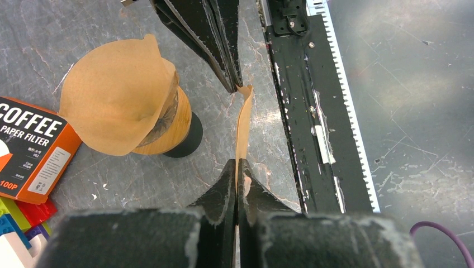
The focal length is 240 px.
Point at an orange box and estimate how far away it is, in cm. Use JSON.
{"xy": [40, 140], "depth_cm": 36.8}
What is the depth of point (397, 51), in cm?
46.2
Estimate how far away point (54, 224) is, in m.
0.410
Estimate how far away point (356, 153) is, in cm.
43.1
